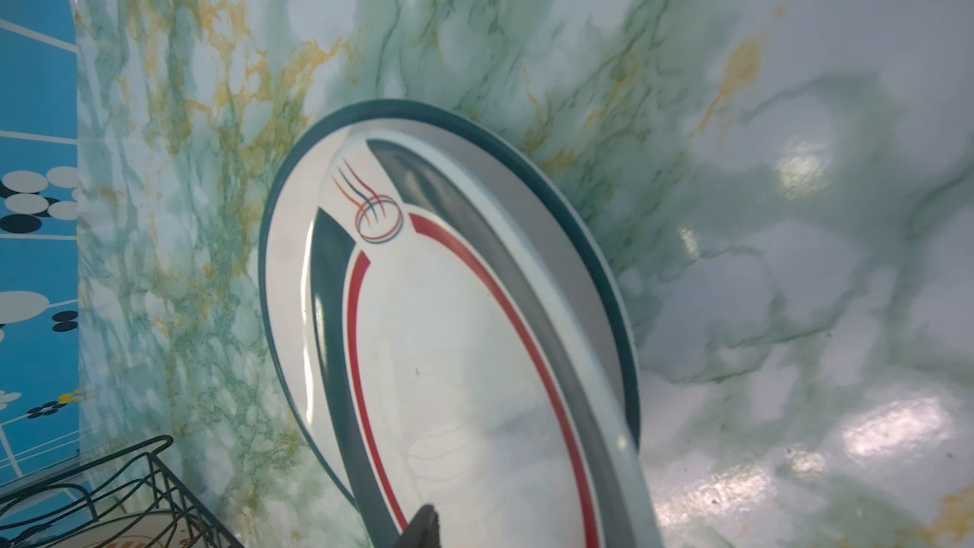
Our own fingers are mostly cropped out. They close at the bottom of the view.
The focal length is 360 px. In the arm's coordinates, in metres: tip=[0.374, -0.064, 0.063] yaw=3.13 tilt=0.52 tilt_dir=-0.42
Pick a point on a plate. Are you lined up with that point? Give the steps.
Plate: pixel (118, 543)
Where the gripper would land: (583, 422)
Error right in the picture ≈ -0.402 m
Error up in the picture ≈ -0.195 m
Picture right, in the arm's axes = (cos(yaw), sin(yaw)) = (cos(3.13), sin(3.13)) = (-1.000, 0.012)
Picture up, in the arm's axes = (-sin(yaw), cos(yaw)) = (-0.012, -1.000)
Move = error right × picture right + error up × picture up = -0.402 × (-1.000, 0.012) + (-0.195) × (-0.012, -1.000) = (0.404, 0.190) m
Goal = tip + move = (0.374, -0.064) + (0.404, 0.190) = (0.778, 0.126) m
Length of the move = √(0.404² + 0.190²) = 0.446 m
Lined up (within 0.02 m)? 0.446 ≥ 0.02, so no
